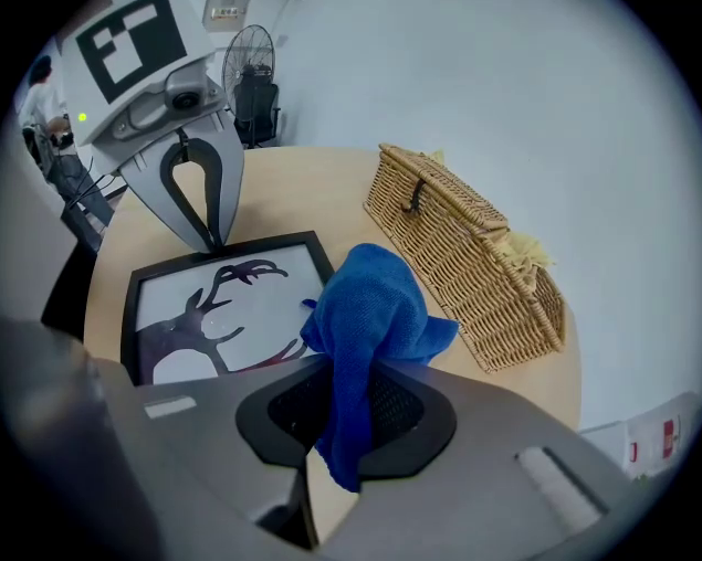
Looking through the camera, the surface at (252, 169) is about 253 mm away.
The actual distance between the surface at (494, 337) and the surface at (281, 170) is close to 409 mm.
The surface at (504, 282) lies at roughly 115 mm from the camera.
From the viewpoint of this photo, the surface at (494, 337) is 133 mm away.
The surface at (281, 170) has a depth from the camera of 270 mm.
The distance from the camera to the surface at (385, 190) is 208 mm.
